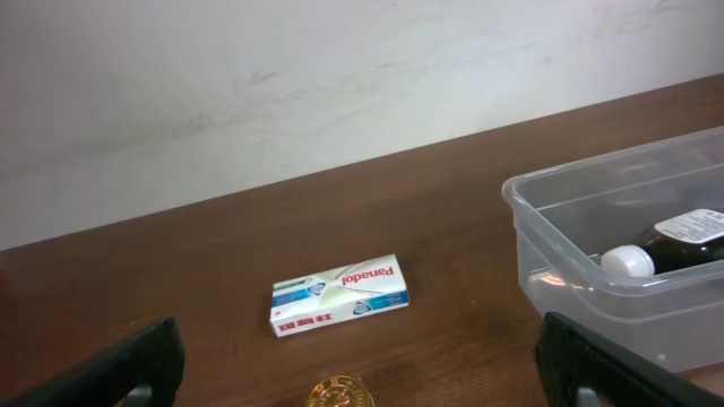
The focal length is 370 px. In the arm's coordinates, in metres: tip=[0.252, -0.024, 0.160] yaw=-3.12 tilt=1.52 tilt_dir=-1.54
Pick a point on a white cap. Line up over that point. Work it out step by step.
White cap: at (627, 260)
Where the gripper would land: below the image
Offset right in the image ≈ 0.181 m
Offset up in the image ≈ 0.157 m
Image right, in the arm's axes = (cos(yaw), sin(yaw)) = (cos(-3.12), sin(-3.12)) = (-1.000, -0.022)
Image up, in the arm's axes = (-sin(yaw), cos(yaw)) = (0.022, -1.000)
Move = offset right × image right + offset up × image up = 0.181 × (-1.000, -0.022) + 0.157 × (0.022, -1.000) = (-0.178, -0.161) m
Target = tip + move = (0.252, -0.024) + (-0.178, -0.161) = (0.074, -0.185) m
Length of the move = √((-0.178)² + (-0.161)²) = 0.240 m
Lined up before moving (within 0.02 m)? 0.240 ≥ 0.02, so no
